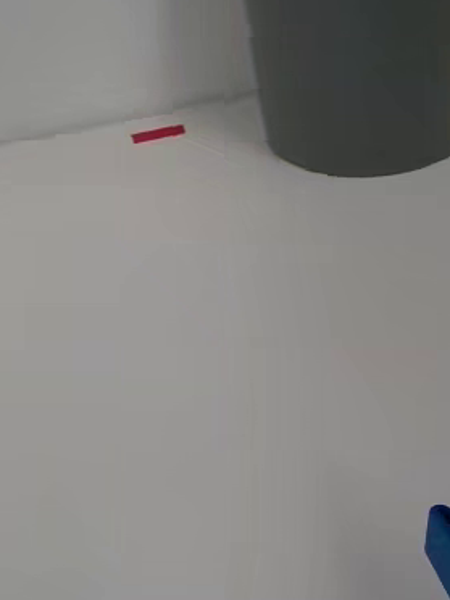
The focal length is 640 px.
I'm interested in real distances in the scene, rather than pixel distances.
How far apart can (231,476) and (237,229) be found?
199 mm

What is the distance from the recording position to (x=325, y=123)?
1.450 feet

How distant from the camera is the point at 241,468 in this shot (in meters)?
0.27

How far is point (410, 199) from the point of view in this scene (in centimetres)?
43.3

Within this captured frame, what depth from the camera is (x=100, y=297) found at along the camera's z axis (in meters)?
0.38

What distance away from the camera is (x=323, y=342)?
334 millimetres

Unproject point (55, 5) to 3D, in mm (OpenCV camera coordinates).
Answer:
(-135, -233, 514)

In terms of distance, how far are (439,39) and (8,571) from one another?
37.5cm

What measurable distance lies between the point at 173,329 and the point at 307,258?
9.8 centimetres

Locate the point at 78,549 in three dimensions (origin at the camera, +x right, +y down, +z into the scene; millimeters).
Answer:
(-59, 100, 245)

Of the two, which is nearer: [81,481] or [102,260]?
[81,481]

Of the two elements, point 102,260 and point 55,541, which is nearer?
point 55,541

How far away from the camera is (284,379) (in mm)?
315

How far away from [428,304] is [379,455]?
0.364ft

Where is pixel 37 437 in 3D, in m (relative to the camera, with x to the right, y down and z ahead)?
(-0.090, 0.067, 0.298)

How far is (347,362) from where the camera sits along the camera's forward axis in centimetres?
32.1

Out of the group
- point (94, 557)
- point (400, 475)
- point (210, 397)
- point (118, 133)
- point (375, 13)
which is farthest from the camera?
point (118, 133)

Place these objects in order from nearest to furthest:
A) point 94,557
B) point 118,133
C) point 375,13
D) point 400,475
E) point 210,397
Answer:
point 94,557
point 400,475
point 210,397
point 375,13
point 118,133

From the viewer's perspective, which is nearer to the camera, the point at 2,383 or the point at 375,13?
the point at 2,383

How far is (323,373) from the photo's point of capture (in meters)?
0.32

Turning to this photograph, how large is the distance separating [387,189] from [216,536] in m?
0.29

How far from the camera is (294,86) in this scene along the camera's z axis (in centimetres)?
43.9

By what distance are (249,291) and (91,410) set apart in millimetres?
119
